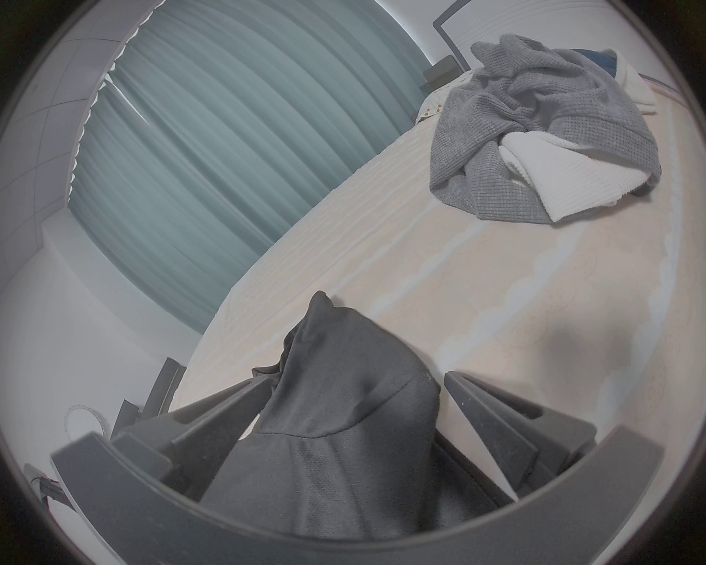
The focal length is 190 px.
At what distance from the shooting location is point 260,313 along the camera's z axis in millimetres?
385

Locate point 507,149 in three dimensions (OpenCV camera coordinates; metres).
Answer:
(0.136, -0.116, 0.115)

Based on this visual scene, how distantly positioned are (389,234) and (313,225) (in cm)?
43.7

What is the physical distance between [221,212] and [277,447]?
1.566 m

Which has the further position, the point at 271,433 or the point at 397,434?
the point at 271,433

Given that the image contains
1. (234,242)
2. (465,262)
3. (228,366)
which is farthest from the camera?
(234,242)

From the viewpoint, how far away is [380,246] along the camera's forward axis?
236 mm

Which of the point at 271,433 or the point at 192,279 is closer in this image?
the point at 271,433

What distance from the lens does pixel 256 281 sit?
2.200 ft

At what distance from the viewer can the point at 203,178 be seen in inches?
40.86

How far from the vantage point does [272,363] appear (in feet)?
0.736

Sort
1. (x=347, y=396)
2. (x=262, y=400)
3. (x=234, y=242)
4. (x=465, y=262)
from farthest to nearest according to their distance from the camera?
(x=234, y=242) > (x=465, y=262) > (x=347, y=396) > (x=262, y=400)

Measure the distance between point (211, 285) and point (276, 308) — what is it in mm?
1707

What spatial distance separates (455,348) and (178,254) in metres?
2.061

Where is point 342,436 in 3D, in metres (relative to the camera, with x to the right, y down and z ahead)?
(-0.006, 0.094, 0.097)

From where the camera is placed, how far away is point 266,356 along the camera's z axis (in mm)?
247

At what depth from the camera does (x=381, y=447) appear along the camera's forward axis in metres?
0.080

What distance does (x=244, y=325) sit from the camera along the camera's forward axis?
0.423 m

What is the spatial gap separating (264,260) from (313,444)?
940 mm

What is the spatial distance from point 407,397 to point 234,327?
0.529m

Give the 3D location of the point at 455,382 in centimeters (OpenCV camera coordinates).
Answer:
(5.0, 4.8, 7.9)

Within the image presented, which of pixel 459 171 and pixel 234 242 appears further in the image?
pixel 234 242

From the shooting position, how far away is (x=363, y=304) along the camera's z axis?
0.186 m
